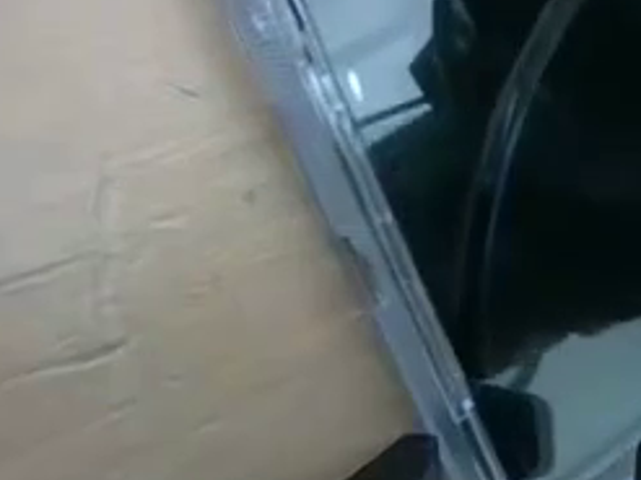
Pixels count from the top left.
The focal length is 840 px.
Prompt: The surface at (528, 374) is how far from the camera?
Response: 11.6cm

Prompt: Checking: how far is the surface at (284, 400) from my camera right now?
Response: 10.4cm

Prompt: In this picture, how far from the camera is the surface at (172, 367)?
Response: 9.7cm

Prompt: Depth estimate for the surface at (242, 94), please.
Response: 9.8cm

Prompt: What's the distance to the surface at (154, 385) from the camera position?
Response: 9.7cm

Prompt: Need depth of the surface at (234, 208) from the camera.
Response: 9.9cm

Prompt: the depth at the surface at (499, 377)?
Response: 11.4cm

